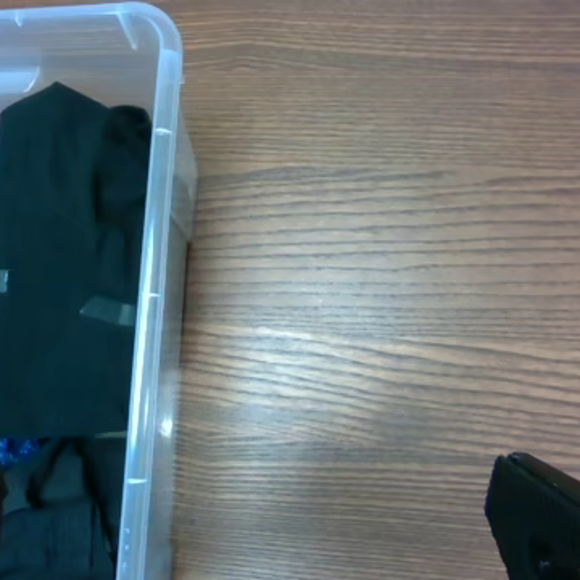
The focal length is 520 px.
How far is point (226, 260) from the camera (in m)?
0.379
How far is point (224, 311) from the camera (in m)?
0.372
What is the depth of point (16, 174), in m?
0.299
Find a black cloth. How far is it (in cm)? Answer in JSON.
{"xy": [65, 198], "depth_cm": 29.5}
